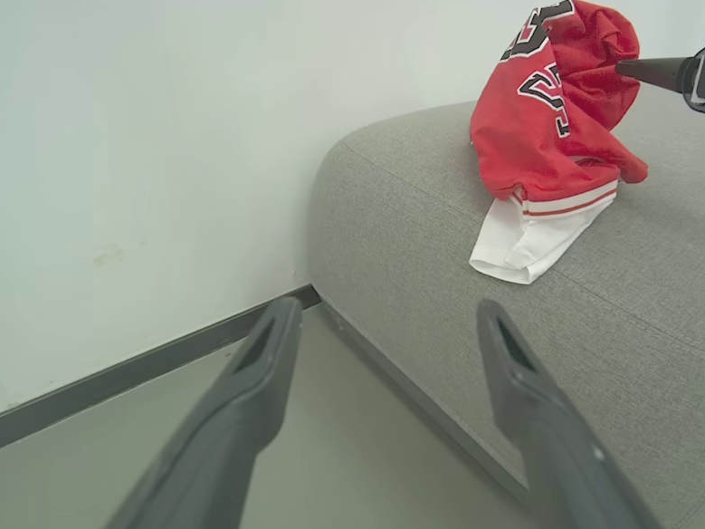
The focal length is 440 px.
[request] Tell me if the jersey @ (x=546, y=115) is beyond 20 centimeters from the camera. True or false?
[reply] true
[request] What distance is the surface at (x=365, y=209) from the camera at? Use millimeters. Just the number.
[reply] 528
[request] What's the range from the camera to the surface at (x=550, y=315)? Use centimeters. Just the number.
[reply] 37
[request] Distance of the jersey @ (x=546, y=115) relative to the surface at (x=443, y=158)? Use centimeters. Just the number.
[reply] 15
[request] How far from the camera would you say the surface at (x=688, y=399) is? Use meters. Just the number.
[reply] 0.30
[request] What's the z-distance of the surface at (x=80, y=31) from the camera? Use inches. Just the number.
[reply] 17
